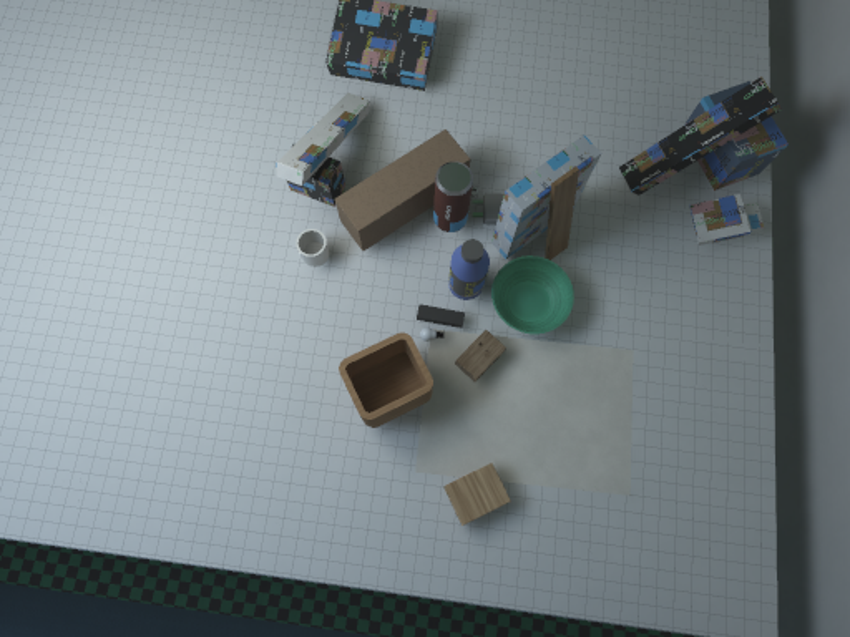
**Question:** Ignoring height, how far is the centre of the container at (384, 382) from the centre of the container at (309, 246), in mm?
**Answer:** 239

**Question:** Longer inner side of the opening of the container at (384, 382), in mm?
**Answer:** 91

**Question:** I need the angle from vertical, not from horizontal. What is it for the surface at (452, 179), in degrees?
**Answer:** 90

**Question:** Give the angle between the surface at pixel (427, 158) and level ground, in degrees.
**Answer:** 0

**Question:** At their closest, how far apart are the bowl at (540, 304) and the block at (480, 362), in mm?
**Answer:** 26

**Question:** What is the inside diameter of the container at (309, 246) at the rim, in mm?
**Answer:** 38

